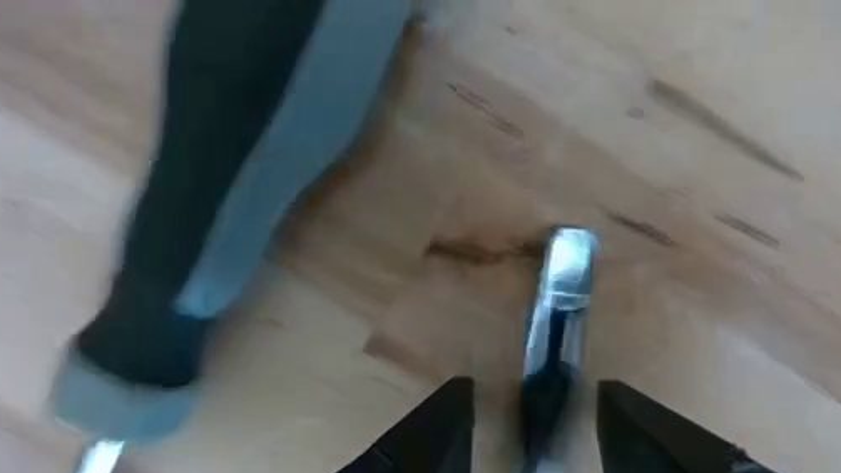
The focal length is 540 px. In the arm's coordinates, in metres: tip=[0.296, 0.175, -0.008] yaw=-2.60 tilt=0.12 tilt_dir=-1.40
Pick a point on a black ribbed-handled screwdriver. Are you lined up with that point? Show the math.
Black ribbed-handled screwdriver: pixel (276, 64)
Spot straight below the gripper: (538, 393)
Gap right in the picture ≈ -0.037 m
Gap up in the picture ≈ 0.056 m
Picture right, in the arm's axes = (cos(yaw), sin(yaw)) = (cos(-2.60), sin(-2.60)) = (-0.857, -0.516)
Picture up, in the arm's axes = (-sin(yaw), cos(yaw)) = (0.516, -0.857)
Move = gap right · picture right + gap up · picture up = -0.037 · (-0.857, -0.516) + 0.056 · (0.516, -0.857) = (0.061, -0.029) m
Goal = tip + move = (0.296, 0.175) + (0.061, -0.029) = (0.357, 0.146) m
Distance to move = √(0.061² + (-0.029)²) = 0.068 m
Lined up (within 0.02 m)? 0.068 ≥ 0.02, so no
